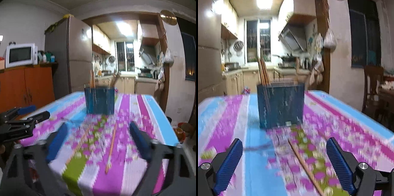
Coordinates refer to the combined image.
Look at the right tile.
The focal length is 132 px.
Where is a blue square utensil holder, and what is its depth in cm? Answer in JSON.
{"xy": [281, 105], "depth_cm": 38.3}
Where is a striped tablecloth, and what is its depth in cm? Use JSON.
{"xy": [261, 193], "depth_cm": 18.8}
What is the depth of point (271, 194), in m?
0.185
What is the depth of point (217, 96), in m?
1.177
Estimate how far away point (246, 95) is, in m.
0.780
